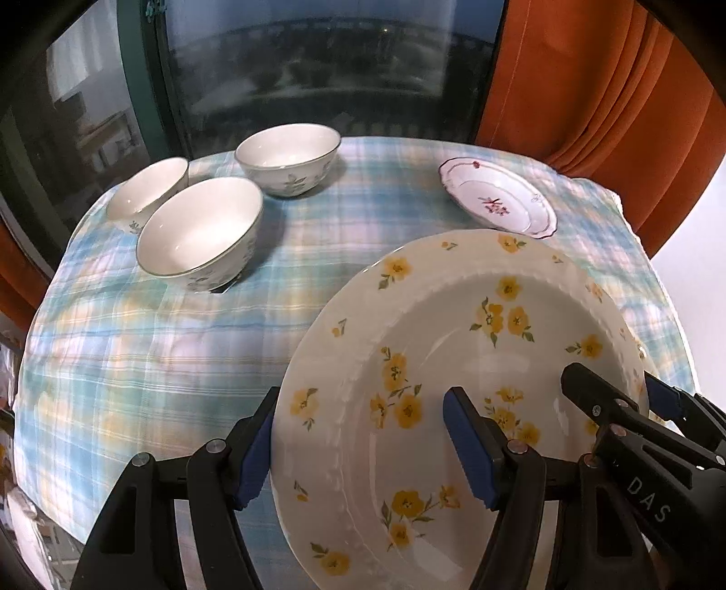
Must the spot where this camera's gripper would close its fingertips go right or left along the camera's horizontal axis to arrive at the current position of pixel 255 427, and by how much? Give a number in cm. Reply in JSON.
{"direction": "left", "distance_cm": 3.7}

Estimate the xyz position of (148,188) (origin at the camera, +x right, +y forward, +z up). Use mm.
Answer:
(-290, 257, 171)

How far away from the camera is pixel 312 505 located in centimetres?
7.7

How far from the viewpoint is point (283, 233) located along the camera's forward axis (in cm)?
28.1

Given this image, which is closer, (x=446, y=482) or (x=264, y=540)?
(x=446, y=482)

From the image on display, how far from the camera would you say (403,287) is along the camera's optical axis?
11.0 centimetres

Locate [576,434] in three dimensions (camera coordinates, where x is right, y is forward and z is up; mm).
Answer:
(114, 110, -64)

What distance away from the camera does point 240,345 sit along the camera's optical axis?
21.6cm

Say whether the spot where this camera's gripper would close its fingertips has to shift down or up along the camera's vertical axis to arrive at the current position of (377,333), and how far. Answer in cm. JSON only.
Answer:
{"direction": "up", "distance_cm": 2.9}

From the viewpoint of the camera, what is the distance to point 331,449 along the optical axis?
0.086 metres

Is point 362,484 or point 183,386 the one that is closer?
point 362,484

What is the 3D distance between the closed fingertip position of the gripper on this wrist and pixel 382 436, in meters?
0.029

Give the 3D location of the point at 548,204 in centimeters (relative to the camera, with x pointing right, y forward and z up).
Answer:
(26.1, 31.5, 16.1)

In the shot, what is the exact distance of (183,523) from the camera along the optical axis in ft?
0.442

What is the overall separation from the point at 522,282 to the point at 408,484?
0.106 metres

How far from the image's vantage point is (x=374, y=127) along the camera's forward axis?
53.2cm

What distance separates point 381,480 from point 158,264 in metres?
0.239

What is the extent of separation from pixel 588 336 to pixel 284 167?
0.931 ft

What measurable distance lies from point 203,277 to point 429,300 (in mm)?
165

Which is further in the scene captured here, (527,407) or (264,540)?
(264,540)

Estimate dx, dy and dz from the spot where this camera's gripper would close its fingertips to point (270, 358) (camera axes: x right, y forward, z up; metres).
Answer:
(-0.077, 0.083, 0.002)

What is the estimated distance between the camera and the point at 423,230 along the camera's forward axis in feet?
0.983

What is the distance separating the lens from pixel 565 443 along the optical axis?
11.2 cm

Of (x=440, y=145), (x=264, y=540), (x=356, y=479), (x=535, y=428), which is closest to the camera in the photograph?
(x=356, y=479)

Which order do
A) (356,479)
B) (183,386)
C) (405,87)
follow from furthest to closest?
(405,87) → (183,386) → (356,479)

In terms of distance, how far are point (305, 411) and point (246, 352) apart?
14.5 centimetres

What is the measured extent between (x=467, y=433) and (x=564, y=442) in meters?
0.082
